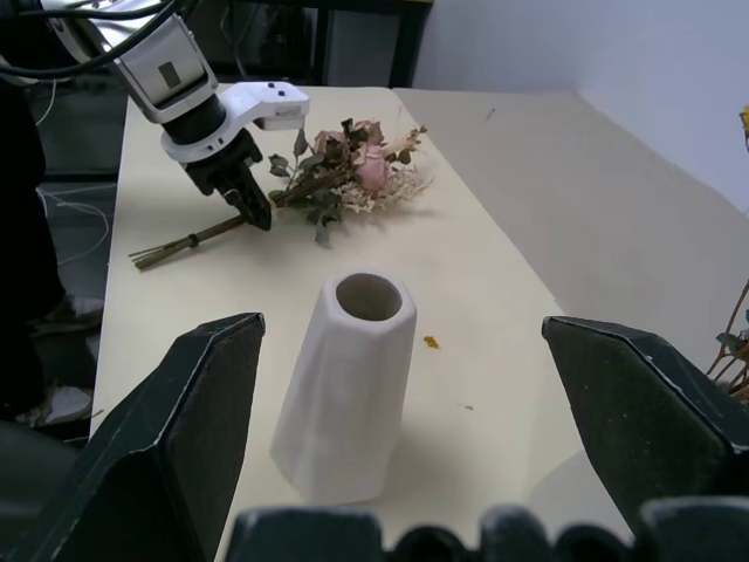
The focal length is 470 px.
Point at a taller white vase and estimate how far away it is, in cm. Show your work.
Location: (339, 422)
Endpoints: (293, 373), (402, 404)
Size in the image = sqrt((402 - 293)^2 + (404 - 373)^2) = 113 px
True size ≈ 5.9 cm
Depth = focal length * true size / size in the image = 470 * 5.9 / 113 = 24.5 cm
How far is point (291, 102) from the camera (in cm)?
38.6
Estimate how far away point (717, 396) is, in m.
0.06
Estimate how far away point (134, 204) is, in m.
0.46
